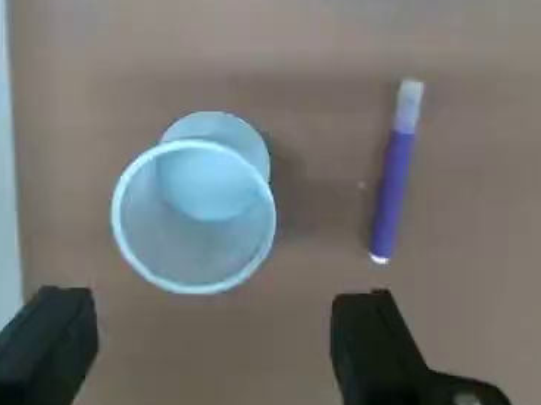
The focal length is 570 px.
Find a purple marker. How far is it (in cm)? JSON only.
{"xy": [391, 190], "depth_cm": 39.6}
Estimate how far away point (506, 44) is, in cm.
37.8
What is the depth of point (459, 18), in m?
0.376
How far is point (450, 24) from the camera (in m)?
0.377
